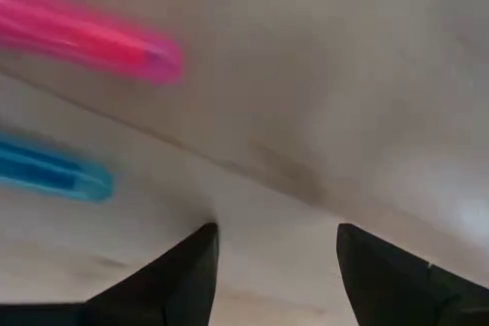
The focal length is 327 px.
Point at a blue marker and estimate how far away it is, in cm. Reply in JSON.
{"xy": [16, 160], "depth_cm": 7.4}
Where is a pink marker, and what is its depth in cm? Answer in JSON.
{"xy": [76, 40], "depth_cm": 6.3}
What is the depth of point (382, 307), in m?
0.077
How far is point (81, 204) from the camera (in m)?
0.090
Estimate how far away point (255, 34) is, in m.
0.075
